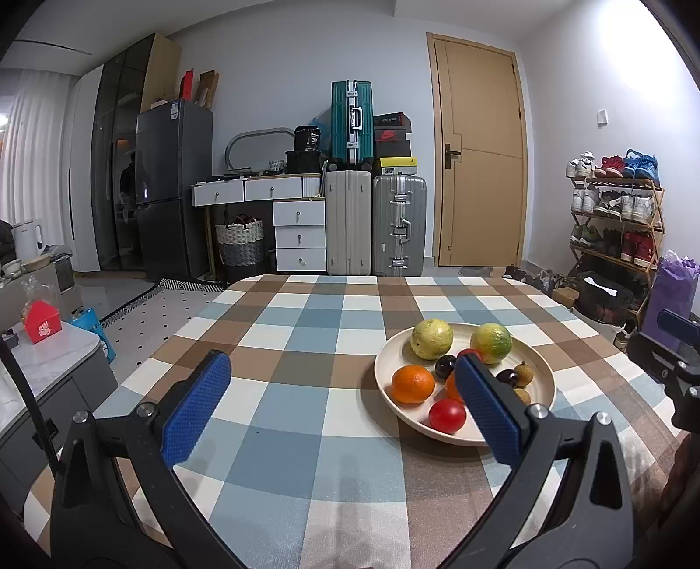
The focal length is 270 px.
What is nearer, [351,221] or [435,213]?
[351,221]

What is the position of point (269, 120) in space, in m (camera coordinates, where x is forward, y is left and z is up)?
(1.969, 0.621, 1.304)

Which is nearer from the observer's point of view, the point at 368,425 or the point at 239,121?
the point at 368,425

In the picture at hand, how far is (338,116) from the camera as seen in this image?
1.554 meters

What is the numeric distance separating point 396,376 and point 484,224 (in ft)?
7.704

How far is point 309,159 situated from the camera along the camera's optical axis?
1.677 meters

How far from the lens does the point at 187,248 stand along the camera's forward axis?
1819 millimetres

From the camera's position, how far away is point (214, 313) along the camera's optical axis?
1.369 feet

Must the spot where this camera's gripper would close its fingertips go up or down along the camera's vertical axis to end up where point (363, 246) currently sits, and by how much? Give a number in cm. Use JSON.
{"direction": "up", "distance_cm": 21.6}

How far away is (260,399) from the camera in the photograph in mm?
238

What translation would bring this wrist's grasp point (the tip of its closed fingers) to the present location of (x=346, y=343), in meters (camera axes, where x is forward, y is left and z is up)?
(0.214, -0.006, -0.057)

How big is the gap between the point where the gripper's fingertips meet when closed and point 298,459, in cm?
12.3

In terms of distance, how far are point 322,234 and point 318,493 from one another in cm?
167.5

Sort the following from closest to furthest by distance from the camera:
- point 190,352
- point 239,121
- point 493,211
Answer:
1. point 190,352
2. point 239,121
3. point 493,211

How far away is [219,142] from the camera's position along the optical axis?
6.667ft

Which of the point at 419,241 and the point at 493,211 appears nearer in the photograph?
the point at 419,241

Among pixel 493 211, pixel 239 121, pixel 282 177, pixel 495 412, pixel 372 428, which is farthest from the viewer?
pixel 493 211

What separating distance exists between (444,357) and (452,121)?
90.85 inches

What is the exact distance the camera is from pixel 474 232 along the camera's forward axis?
2.186 meters

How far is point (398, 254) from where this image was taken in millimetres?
1736

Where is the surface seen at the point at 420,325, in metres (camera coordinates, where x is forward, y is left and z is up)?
(0.295, -0.089, -0.059)

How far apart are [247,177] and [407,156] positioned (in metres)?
1.120

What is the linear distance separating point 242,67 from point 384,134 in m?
1.534

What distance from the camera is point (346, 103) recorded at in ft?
4.975

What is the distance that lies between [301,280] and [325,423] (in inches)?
15.89

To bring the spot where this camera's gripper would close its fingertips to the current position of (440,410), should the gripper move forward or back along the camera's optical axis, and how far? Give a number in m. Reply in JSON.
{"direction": "forward", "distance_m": 0.056}

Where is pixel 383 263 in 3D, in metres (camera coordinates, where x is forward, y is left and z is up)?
(1.775, -0.267, 0.067)
